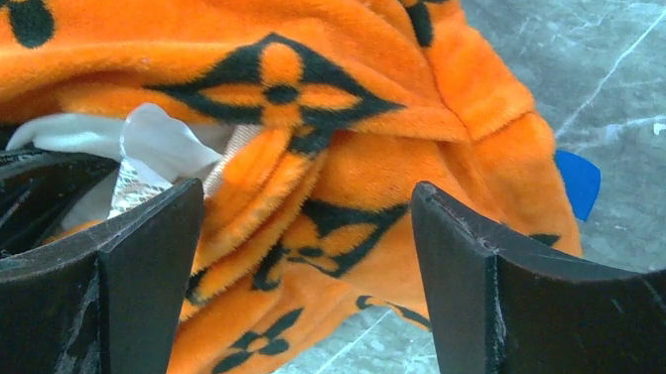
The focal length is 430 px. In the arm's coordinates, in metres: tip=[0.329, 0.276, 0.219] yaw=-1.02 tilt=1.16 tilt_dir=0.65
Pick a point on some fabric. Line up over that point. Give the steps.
Fabric: pixel (238, 12)
Going straight down, the gripper lands at: (313, 192)
Error right in the image ≈ -0.021 m
Error up in the image ≈ 0.060 m
Image right, in the arm's axes = (cos(yaw), sin(yaw)) = (cos(-1.02), sin(-1.02)) = (0.523, -0.852)
Image up, in the arm's axes = (-sin(yaw), cos(yaw)) = (0.852, 0.523)
Move = error right * image right + error up * image up = -0.021 * (0.523, -0.852) + 0.060 * (0.852, 0.523) = (0.040, 0.049) m
New position = tip + move = (0.329, 0.276) + (0.040, 0.049) = (0.369, 0.325) m
Length of the move = sqrt(0.040^2 + 0.049^2) = 0.063 m
Lined up already (within 0.02 m)? 0.063 >= 0.02, so no
